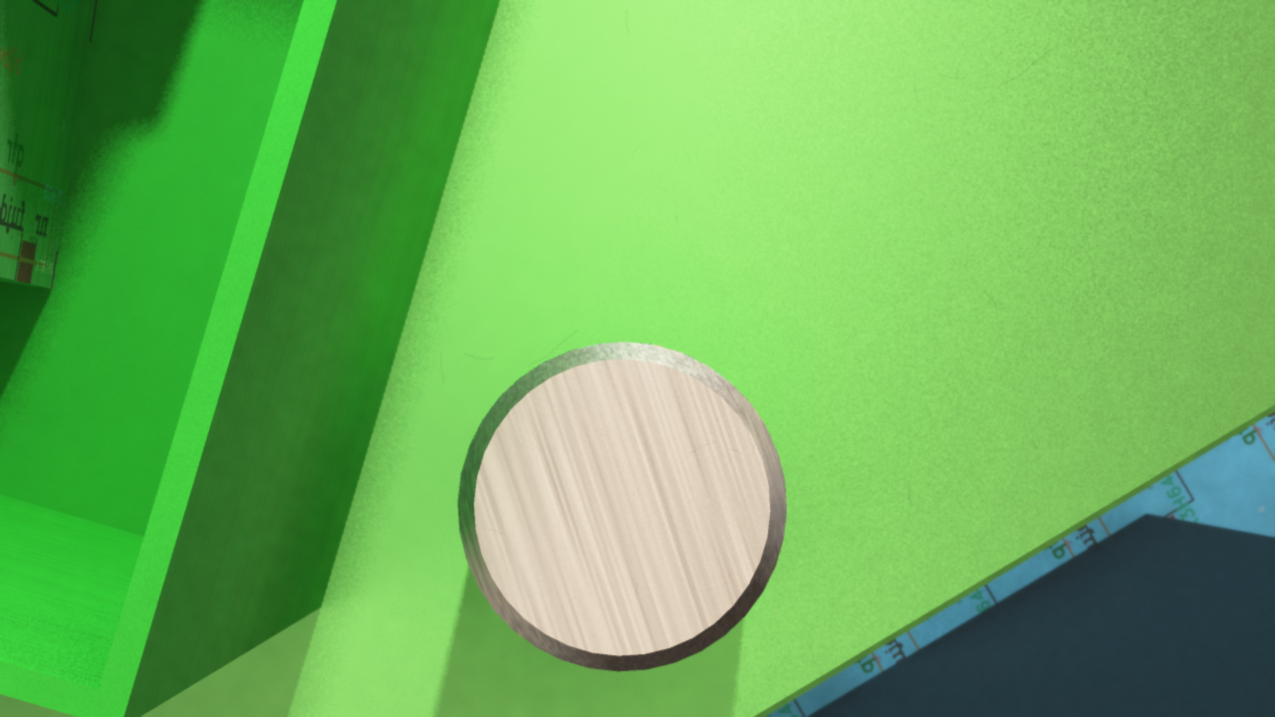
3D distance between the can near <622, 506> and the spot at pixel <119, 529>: 176 millimetres.
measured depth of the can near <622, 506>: 451 millimetres.
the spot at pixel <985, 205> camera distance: 564 millimetres.
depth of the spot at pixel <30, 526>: 513 millimetres.
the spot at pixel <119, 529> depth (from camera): 558 millimetres.
